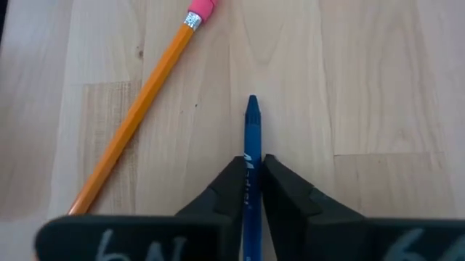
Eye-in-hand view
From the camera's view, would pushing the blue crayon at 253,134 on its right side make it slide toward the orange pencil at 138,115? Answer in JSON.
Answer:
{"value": "yes"}
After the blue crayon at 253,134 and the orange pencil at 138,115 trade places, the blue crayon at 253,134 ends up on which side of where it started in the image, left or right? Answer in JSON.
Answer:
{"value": "left"}
